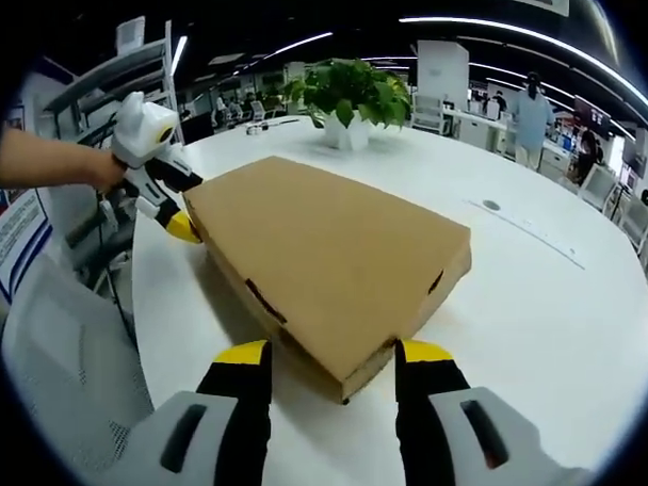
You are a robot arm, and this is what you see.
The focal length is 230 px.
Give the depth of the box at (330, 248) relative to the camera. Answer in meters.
0.144 m
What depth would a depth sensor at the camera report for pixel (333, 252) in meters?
0.141 m
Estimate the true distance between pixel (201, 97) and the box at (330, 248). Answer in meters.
7.128 m
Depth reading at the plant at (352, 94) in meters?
0.501 m
